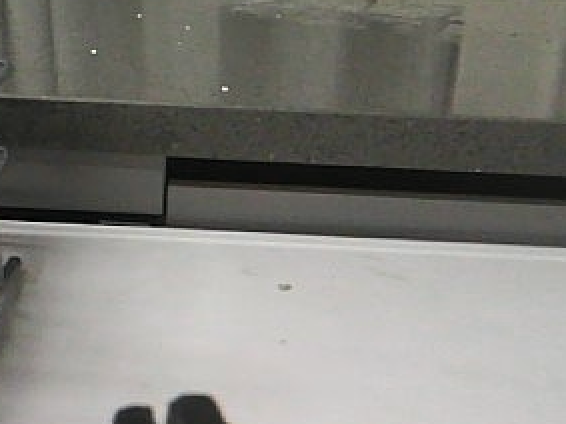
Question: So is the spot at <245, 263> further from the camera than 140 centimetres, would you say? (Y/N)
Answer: N.

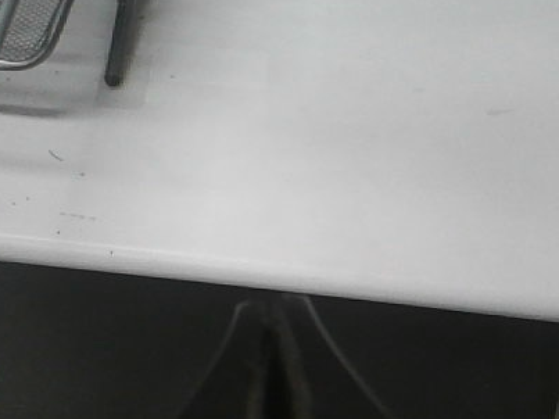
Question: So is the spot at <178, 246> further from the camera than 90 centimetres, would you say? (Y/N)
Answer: N.

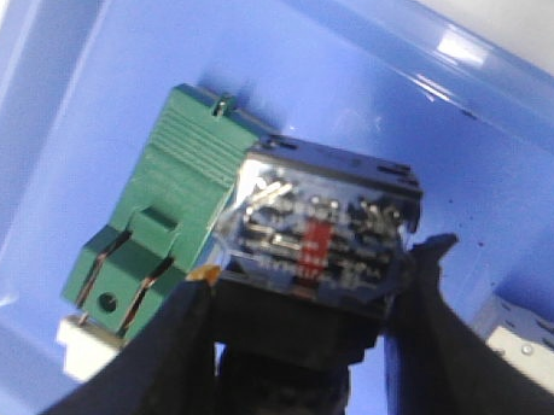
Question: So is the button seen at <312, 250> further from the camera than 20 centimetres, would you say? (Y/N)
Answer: N.

